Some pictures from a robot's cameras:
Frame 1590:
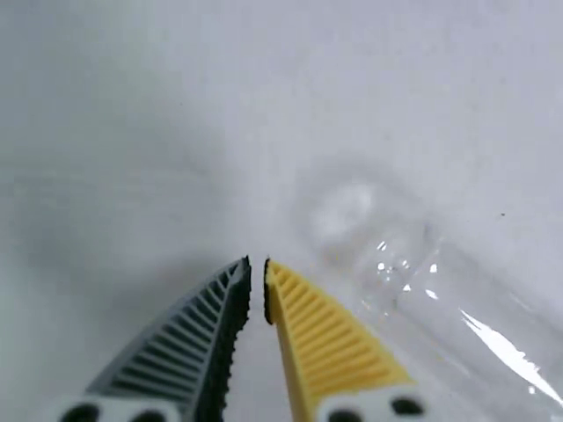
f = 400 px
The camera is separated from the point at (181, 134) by 15 centimeters.
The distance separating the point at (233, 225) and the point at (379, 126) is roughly 6 centimeters.
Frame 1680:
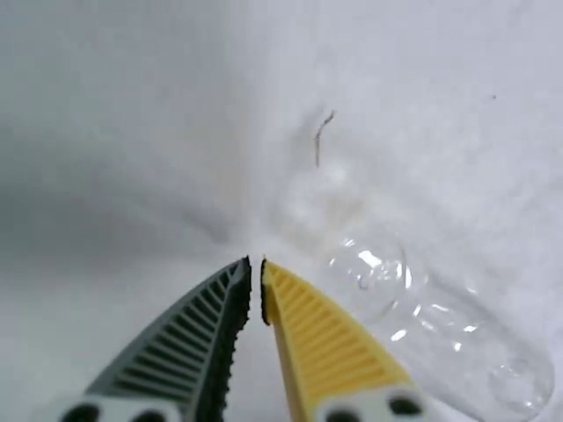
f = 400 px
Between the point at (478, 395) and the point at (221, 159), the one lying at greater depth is the point at (478, 395).
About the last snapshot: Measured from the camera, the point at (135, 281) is 13 centimeters away.
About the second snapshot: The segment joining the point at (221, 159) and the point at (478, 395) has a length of 17 centimeters.
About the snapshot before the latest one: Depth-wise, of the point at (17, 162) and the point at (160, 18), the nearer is the point at (160, 18).
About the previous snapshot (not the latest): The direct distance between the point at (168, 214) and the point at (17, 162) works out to 7 centimeters.
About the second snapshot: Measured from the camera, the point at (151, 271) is 13 centimeters away.
